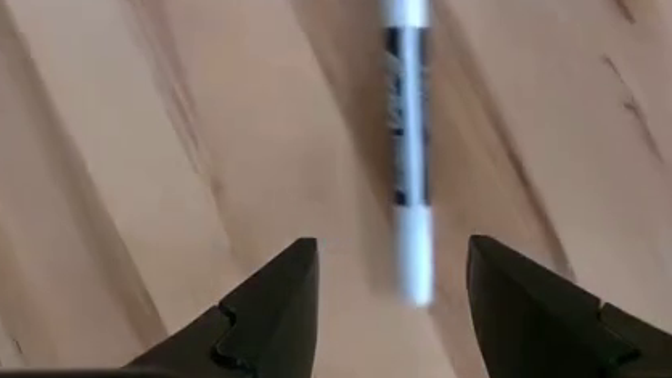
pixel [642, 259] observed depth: 15 cm
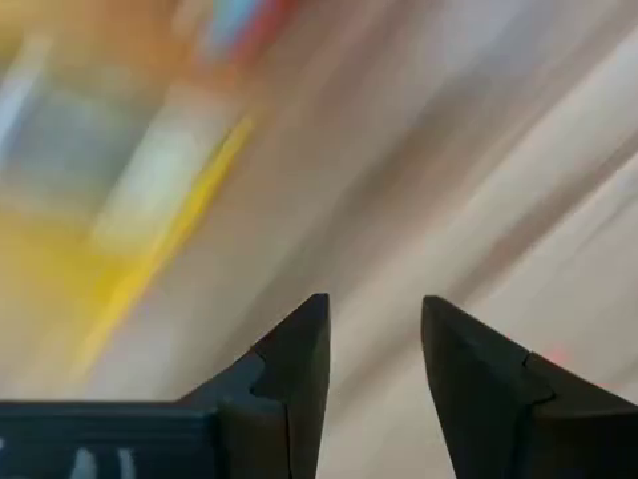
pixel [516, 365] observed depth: 7 cm
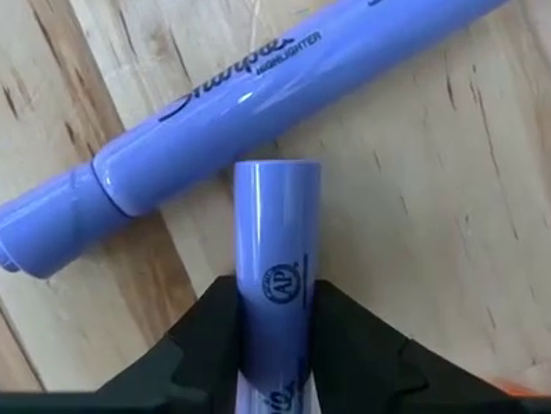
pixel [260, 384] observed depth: 9 cm
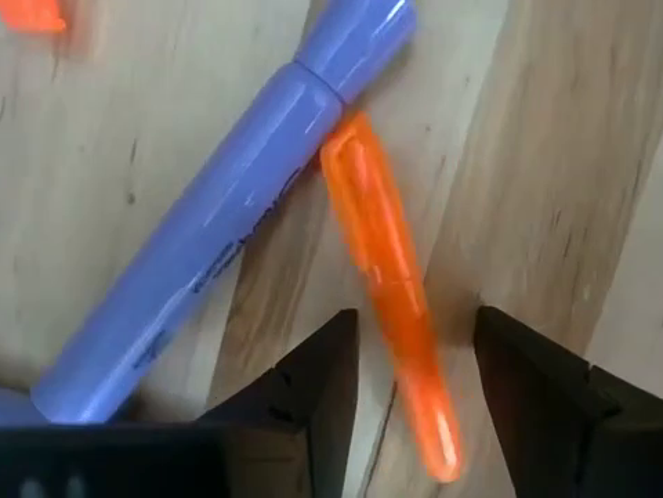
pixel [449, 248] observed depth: 8 cm
